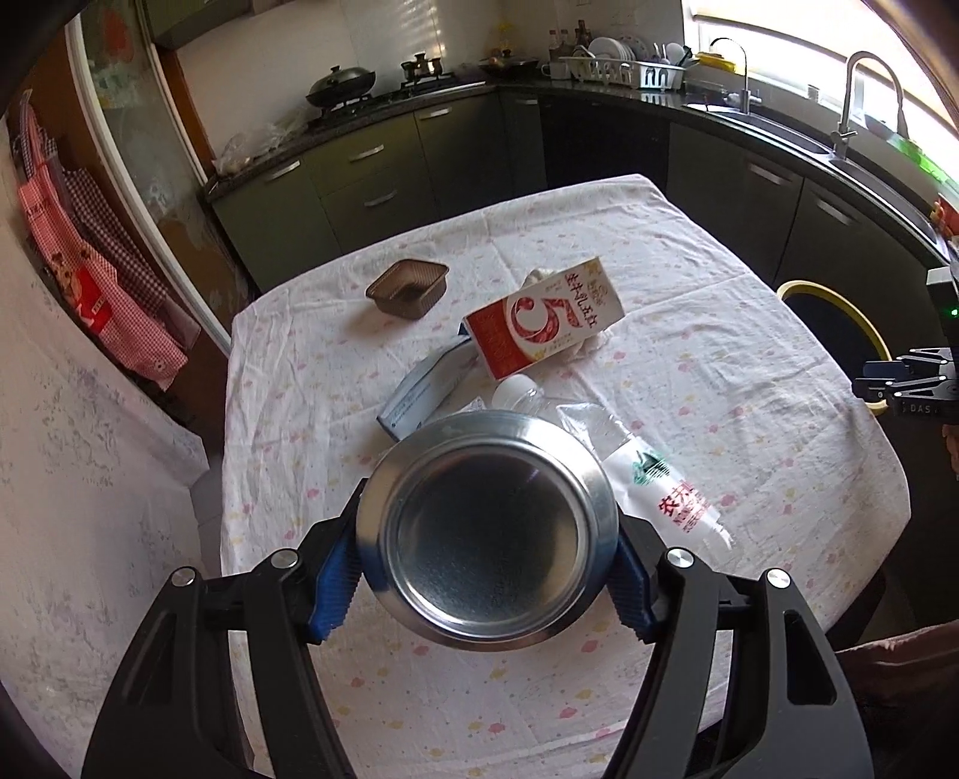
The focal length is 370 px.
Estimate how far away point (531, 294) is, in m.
0.252
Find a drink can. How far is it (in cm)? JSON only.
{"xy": [487, 530], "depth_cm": 8.3}
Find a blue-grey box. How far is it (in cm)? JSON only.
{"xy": [429, 386], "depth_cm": 27.0}
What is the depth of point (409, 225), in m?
1.473
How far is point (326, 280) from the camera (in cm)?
39.4
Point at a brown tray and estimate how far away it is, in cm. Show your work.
Position in the image: (409, 287)
Endpoints: (384, 313), (435, 262)
Size in the image = sqrt((435 - 384)**2 + (313 - 262)**2) = 72 px
True size ~ 7.3 cm
Distance = focal length * true size / size in the image = 370 * 7.3 / 72 = 37.5 cm
